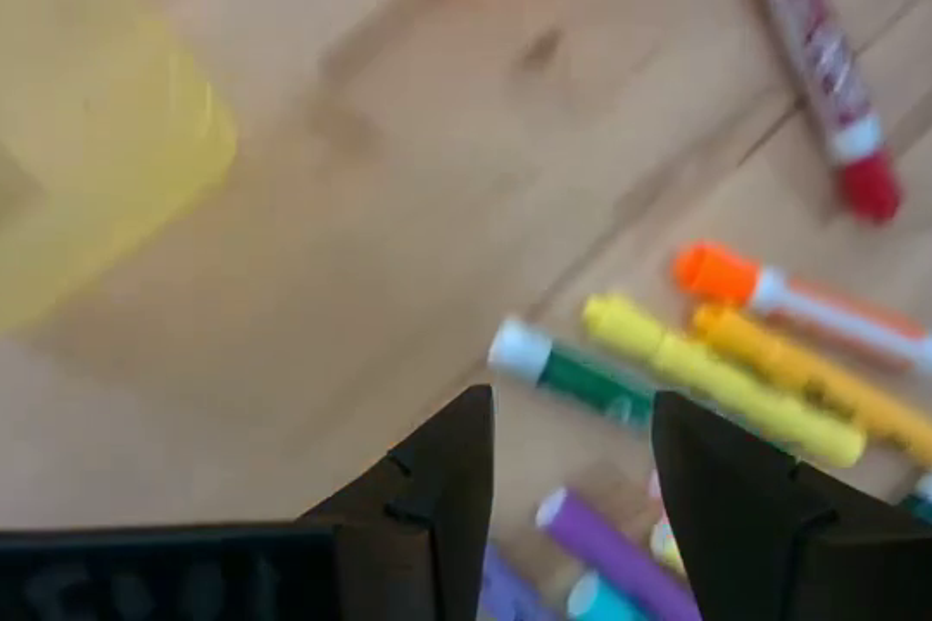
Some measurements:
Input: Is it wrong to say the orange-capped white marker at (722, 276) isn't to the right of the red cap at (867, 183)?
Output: no
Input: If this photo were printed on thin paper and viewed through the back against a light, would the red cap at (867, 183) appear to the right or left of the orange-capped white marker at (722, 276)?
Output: left
